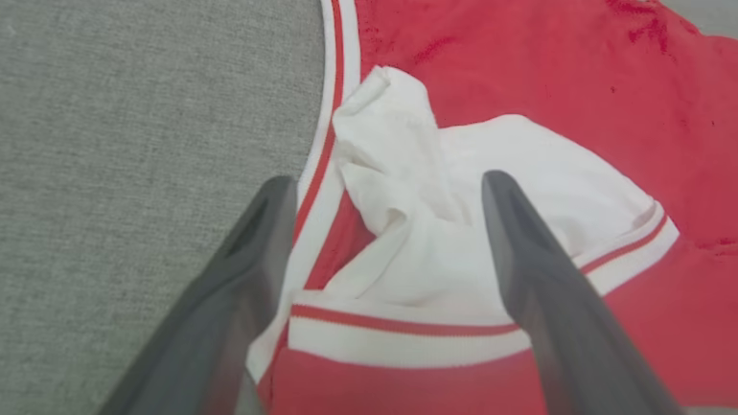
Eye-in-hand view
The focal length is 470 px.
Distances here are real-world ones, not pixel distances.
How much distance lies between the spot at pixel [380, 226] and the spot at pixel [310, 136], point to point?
approx 50mm
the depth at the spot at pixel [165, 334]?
Approximately 74mm.
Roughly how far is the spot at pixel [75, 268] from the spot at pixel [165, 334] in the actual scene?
~100mm
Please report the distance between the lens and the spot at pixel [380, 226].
About 167mm from the camera.
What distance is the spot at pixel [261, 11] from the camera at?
208mm, roughly.
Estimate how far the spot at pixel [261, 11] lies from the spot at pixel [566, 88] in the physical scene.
Estimated: 156mm.
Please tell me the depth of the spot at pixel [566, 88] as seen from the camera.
It's roughly 234mm from the lens.
